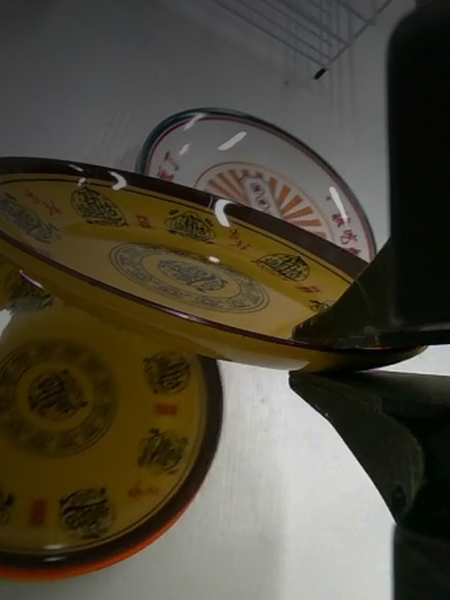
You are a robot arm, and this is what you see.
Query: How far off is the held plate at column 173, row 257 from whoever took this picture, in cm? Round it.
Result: 19 cm
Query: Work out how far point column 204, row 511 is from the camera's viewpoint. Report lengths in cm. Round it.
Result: 24 cm
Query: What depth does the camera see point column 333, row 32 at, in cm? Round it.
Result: 60 cm
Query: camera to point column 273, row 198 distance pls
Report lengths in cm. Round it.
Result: 37 cm
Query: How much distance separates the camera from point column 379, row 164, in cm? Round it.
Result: 49 cm
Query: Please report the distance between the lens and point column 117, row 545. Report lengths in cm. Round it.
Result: 20 cm
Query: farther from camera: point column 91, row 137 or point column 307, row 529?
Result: point column 91, row 137
